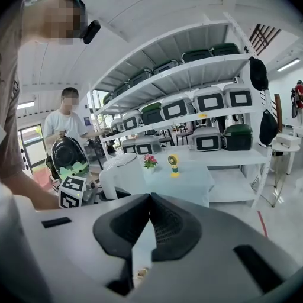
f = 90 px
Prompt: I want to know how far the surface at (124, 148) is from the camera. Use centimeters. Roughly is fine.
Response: 146

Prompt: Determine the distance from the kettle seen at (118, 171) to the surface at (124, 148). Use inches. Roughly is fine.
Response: 49

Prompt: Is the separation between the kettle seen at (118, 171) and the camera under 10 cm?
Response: no

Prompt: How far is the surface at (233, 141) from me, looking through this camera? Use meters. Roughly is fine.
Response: 0.72

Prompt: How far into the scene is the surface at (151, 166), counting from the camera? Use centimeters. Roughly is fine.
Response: 66

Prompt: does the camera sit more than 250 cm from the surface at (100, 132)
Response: no

